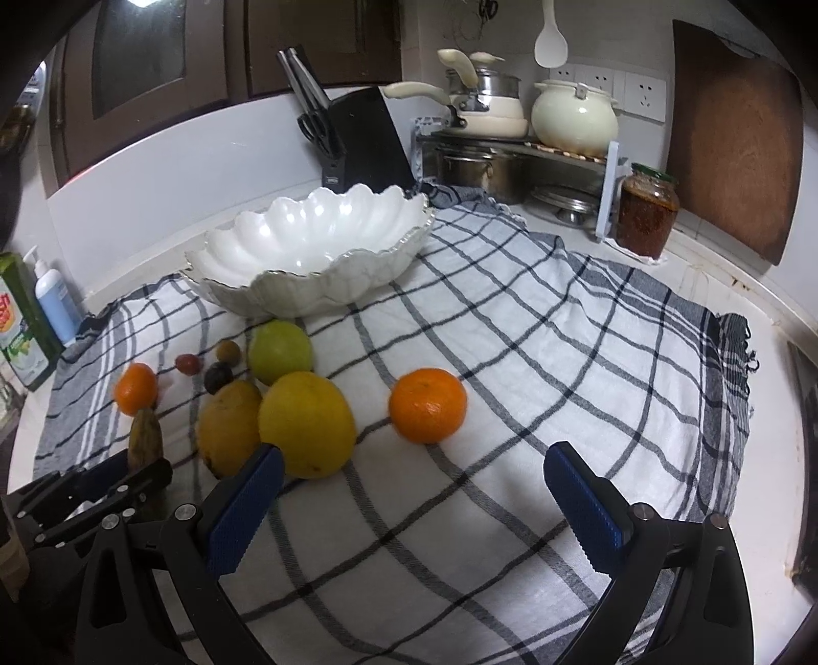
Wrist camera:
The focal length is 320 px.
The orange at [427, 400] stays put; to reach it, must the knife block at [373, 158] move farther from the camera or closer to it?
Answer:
closer
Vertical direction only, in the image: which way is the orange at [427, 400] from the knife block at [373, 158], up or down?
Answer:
down
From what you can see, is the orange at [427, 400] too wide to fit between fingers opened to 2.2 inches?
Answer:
Nope.
